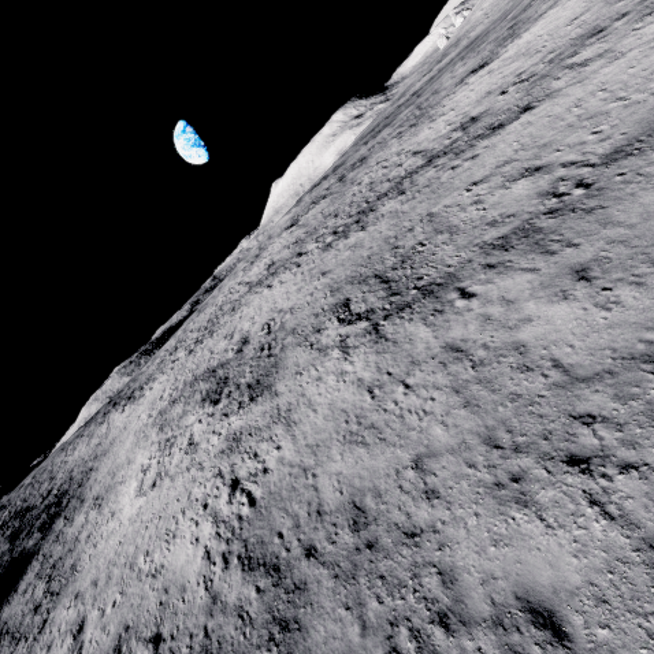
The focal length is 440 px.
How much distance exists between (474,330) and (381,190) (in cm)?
2524

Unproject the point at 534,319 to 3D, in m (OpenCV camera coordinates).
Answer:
(6.13, -0.23, 12.34)

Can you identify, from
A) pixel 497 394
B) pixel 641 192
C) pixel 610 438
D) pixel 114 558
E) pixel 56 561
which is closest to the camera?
pixel 610 438

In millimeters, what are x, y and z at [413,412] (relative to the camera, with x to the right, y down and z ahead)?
(2751, 2663, 13346)

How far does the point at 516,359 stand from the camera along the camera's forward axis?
11772mm

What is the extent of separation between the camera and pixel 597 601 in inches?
264

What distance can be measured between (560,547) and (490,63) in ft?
142

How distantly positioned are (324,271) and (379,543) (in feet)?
75.7

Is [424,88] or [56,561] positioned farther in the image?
[424,88]

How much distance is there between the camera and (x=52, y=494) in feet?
179

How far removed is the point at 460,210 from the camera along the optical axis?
845 inches

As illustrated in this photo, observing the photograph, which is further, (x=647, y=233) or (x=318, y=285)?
(x=318, y=285)

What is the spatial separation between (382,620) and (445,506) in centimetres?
278

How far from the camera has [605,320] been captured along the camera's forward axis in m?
10.5

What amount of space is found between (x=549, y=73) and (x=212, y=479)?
29090 millimetres

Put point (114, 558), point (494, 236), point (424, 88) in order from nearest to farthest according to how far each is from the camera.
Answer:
point (494, 236) → point (114, 558) → point (424, 88)

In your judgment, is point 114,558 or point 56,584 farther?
point 56,584

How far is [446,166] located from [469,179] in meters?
5.12

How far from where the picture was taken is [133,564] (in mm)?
20800

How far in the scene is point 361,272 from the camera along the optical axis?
84.0 feet

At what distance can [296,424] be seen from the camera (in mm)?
18314

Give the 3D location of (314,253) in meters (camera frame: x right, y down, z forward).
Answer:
(-0.94, -6.38, 38.83)

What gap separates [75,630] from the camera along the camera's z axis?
20.7 meters
